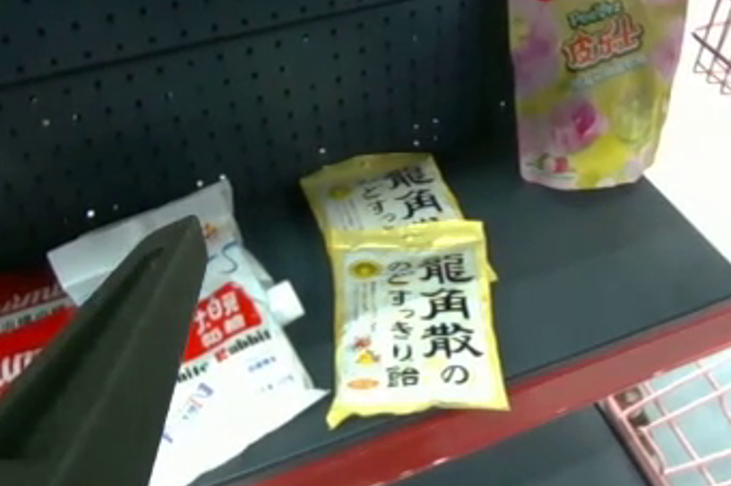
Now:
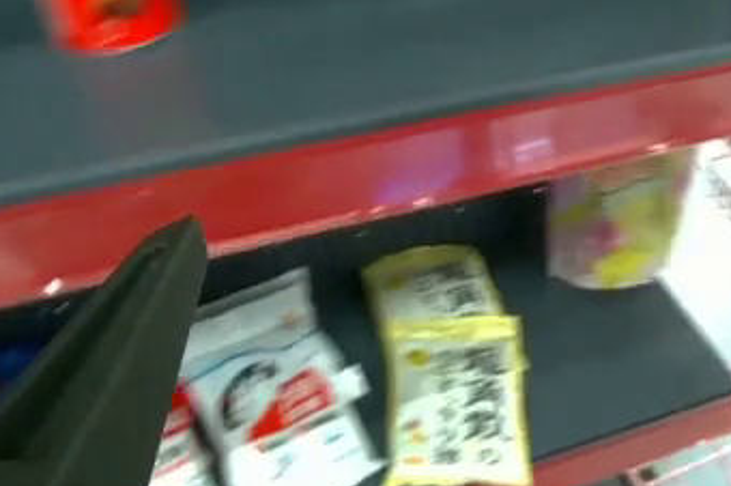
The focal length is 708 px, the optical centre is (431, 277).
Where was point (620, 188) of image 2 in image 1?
[596, 63]
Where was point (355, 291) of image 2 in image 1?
[292, 202]
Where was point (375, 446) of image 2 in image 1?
[310, 374]
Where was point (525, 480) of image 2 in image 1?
[501, 401]
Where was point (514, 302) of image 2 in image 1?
[476, 209]
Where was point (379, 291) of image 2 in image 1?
[320, 201]
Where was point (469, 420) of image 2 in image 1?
[430, 334]
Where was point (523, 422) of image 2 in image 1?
[494, 336]
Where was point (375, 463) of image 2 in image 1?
[315, 391]
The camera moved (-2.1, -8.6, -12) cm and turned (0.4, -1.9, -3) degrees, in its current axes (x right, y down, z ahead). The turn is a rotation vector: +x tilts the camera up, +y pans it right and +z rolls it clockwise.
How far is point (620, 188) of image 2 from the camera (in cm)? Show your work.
Match in image 1: (596, 63)
Lens distortion: small
With the camera's turn undone = (596, 63) rotated by (-0.4, 1.9, 3) degrees = (632, 76)
Disparity in y = 76 - 188 = -112 px
Pixels from centre = 76 - 277 = -201 px
Depth = (focal length * move down - pixels from centre * move ahead) / disparity = (708 * (-8.6) - (-201) * (-12)) / (-112) = (-6088.8 - 2412) / (-112) = -8500.8 / (-112) = 75.9 cm
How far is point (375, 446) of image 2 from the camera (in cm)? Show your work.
Match in image 1: (310, 374)
Lens distortion: small
With the camera's turn undone = (310, 374) rotated by (-0.4, 1.9, 3) degrees = (329, 373)
Disparity in y = 373 - 446 = -73 px
Pixels from centre = 373 - 277 = 96 px
Depth = (focal length * move down - pixels from centre * move ahead) / disparity = (708 * (-8.6) - 96 * (-12)) / (-73) = (-6088.8 - (-1152)) / (-73) = -4936.8 / (-73) = 67.6 cm
